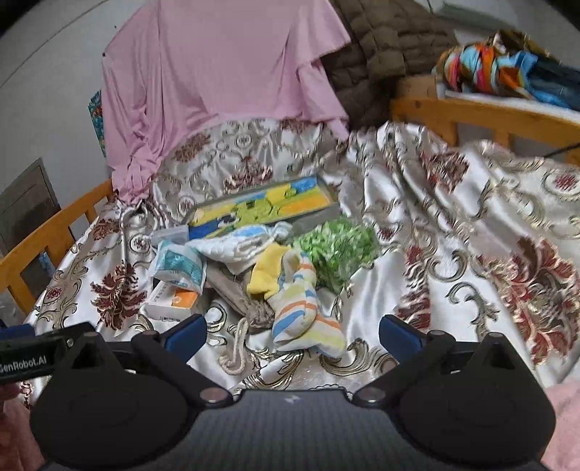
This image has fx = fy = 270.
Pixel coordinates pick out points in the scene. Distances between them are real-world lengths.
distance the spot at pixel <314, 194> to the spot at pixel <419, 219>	28 cm
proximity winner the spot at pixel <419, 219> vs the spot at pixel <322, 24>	the spot at pixel <419, 219>
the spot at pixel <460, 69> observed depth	43 cm
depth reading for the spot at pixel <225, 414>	5 cm
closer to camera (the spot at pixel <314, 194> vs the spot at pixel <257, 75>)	the spot at pixel <314, 194>
